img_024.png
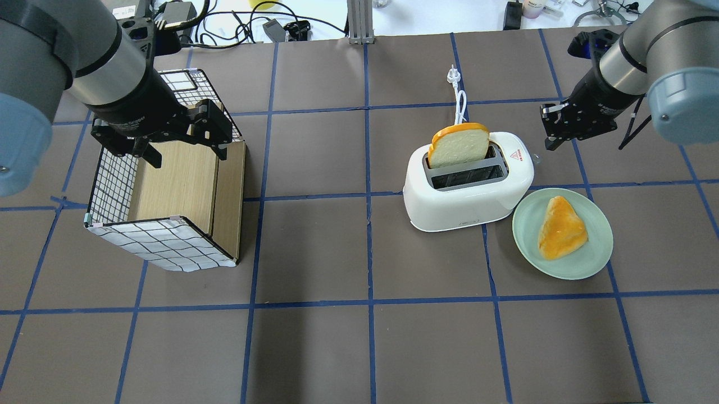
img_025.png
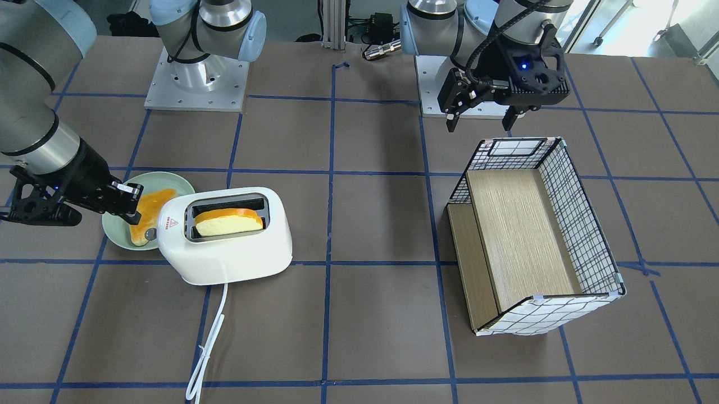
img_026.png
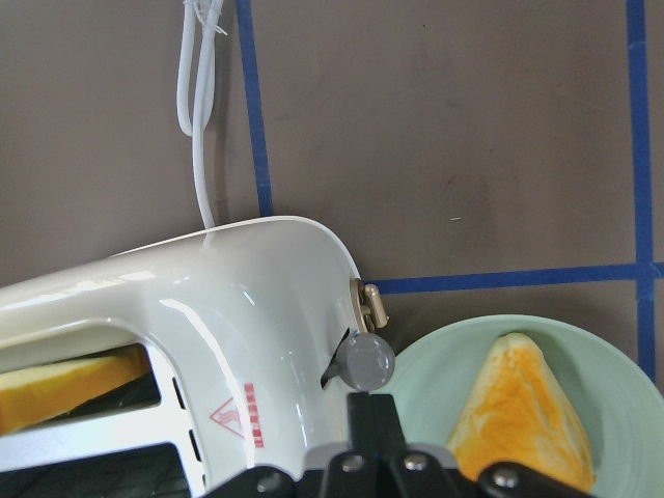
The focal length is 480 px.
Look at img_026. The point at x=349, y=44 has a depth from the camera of 30.8 cm.
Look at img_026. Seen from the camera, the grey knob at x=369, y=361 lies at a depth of 19.4 cm.
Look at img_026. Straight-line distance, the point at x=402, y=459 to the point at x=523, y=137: 24.2 cm.
